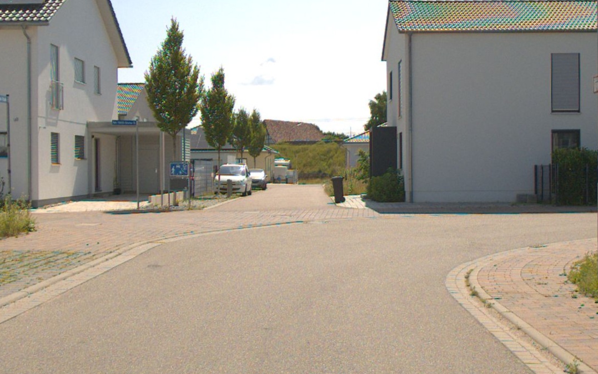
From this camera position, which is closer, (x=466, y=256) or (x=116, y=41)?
(x=466, y=256)

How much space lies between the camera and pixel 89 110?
3737cm

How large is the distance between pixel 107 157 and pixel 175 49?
30.7ft

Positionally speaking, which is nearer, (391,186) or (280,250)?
(280,250)

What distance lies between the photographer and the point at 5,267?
13297 mm

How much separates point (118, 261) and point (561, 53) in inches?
896

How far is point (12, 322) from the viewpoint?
8.85 metres

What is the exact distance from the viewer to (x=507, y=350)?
7.77m

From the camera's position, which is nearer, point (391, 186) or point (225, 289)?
point (225, 289)

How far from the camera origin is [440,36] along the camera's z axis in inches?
1287

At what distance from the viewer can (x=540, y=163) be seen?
107ft

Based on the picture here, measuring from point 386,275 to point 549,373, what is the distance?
6.31 metres

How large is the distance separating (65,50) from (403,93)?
12.8 meters

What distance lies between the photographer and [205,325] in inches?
351

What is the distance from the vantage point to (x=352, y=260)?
1532cm

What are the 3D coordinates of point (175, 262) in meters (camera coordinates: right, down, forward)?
(-2.00, 1.17, 14.64)

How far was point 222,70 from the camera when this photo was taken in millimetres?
47444

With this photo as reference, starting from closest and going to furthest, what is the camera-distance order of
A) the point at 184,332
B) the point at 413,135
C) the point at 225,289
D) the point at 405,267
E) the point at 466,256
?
the point at 184,332
the point at 225,289
the point at 405,267
the point at 466,256
the point at 413,135

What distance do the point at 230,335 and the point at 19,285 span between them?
13.4ft

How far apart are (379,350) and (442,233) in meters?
14.0

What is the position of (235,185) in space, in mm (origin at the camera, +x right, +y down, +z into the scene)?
(-3513, -62, 49949)

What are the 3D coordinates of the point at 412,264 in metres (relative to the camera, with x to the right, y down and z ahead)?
(1.87, 1.22, 14.73)

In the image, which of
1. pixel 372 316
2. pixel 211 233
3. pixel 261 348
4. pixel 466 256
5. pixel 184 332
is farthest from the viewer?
pixel 211 233
